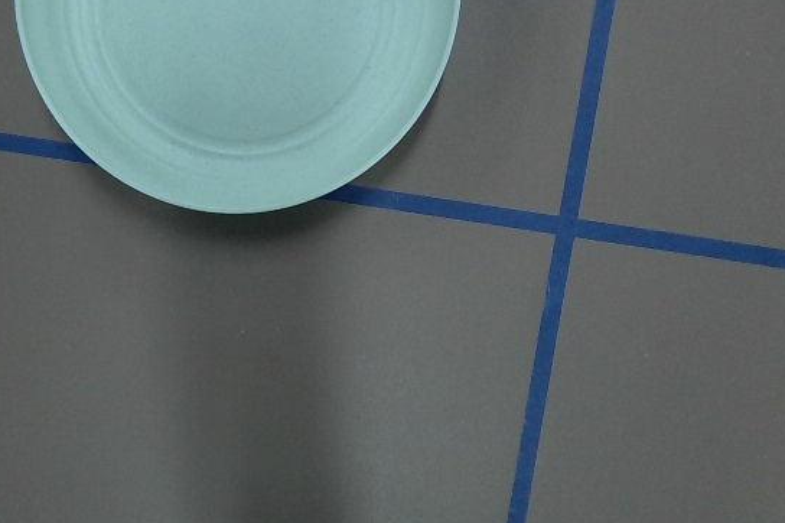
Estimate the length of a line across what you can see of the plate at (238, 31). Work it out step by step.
Actual size ≈ 22.1 cm
Edge pixels: (20, 40), (452, 40)
Size in the image = 452 − 20 = 432 px
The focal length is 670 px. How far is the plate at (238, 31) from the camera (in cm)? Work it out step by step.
Depth = focal length × actual size / size in the image = 670 × 22.1 / 432 = 34.3 cm
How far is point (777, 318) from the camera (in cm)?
36.1
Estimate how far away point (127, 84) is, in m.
0.36
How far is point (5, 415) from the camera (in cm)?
38.6
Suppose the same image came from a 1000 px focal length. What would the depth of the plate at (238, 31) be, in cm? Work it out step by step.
Depth = focal length × actual size / size in the image = 1000 × 22.1 / 432 = 51.2 cm
